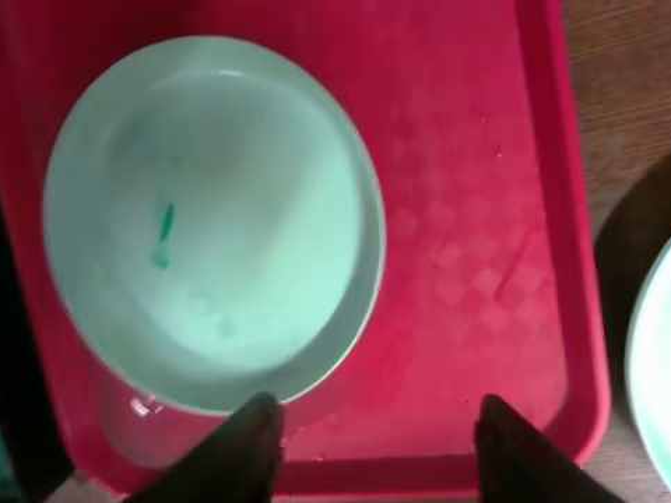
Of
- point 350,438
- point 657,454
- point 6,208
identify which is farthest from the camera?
point 6,208

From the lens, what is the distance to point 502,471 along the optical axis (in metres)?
0.073

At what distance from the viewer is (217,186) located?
245mm

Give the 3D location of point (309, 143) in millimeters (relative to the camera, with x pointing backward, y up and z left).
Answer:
(-226, 54, 12)

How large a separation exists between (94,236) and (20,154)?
0.072 m

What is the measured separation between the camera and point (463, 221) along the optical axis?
0.212 metres

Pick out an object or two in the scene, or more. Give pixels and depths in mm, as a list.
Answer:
- plate [211, 222]: 249 mm
- red tray [475, 252]: 211 mm

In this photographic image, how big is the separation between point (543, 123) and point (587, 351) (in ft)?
0.341

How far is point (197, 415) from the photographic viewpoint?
27.1cm

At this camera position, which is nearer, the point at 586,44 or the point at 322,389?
the point at 586,44

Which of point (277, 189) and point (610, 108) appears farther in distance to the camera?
point (277, 189)

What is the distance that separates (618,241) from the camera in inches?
7.58

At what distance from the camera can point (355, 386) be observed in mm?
239

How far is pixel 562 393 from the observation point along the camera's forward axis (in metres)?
0.207

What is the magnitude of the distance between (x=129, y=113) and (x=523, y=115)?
20.1 centimetres

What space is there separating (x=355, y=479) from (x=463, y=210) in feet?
0.498

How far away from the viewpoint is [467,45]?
20.2cm

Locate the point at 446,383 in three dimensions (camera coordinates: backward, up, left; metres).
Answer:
(-0.224, -0.066, -0.056)
